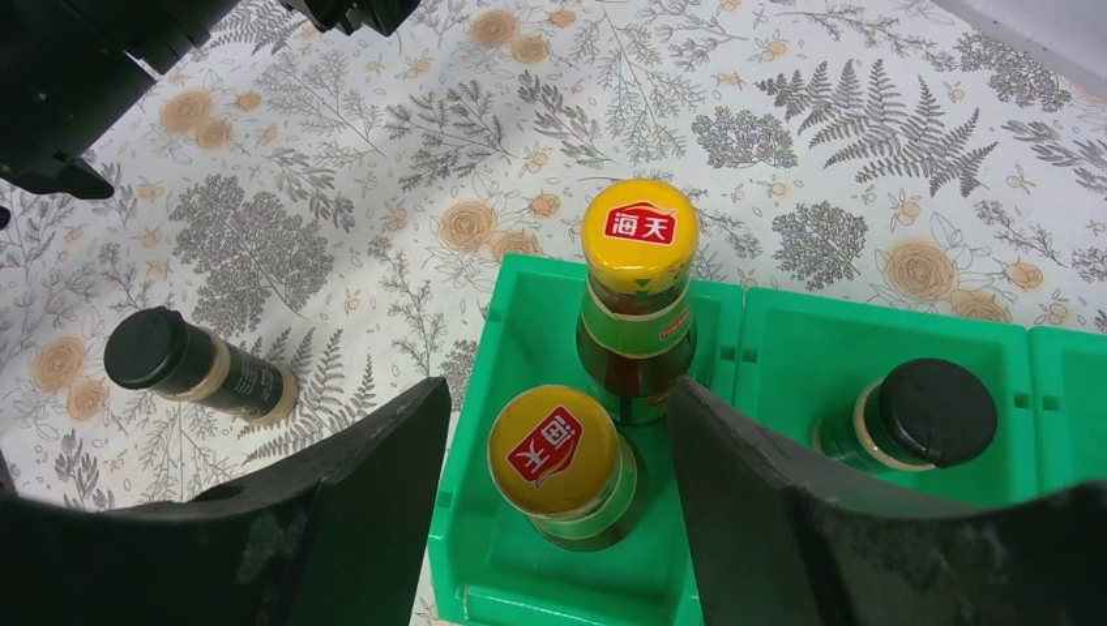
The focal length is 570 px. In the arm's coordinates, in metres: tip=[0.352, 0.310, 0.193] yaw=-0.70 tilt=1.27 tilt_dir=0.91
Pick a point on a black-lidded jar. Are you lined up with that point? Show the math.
Black-lidded jar: at (167, 355)
Going straight down, the gripper lands at: (555, 388)
Gap right in the image ~ -0.195 m
Gap up in the image ~ 0.045 m
Image right, in the arm's axes = (cos(yaw), sin(yaw)) = (cos(-0.70), sin(-0.70)) = (0.765, -0.644)
Image up, in the arm's axes = (-sin(yaw), cos(yaw)) = (0.644, 0.765)
Move = gap right * image right + gap up * image up = -0.195 * (0.765, -0.644) + 0.045 * (0.644, 0.765) = (-0.120, 0.160) m
Target = tip + move = (0.352, 0.310) + (-0.120, 0.160) = (0.232, 0.470) m
Distance to move = sqrt((-0.120)**2 + 0.160**2) = 0.200 m
Lined up (within 0.02 m)? 0.200 >= 0.02, so no
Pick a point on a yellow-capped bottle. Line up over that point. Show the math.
Yellow-capped bottle: at (567, 468)
Going straight down, the gripper lands at: (555, 388)
Gap right in the image ~ 0.004 m
Gap up in the image ~ -0.022 m
Image right, in the arm's axes = (cos(yaw), sin(yaw)) = (cos(-0.70), sin(-0.70)) = (0.765, -0.644)
Image up, in the arm's axes = (-sin(yaw), cos(yaw)) = (0.644, 0.765)
Move = gap right * image right + gap up * image up = 0.004 * (0.765, -0.644) + (-0.022) * (0.644, 0.765) = (-0.011, -0.019) m
Target = tip + move = (0.352, 0.310) + (-0.011, -0.019) = (0.341, 0.291) m
Distance to move = sqrt((-0.011)**2 + (-0.019)**2) = 0.022 m
Lined up before the move (within 0.02 m)? 0.022 >= 0.02, so no
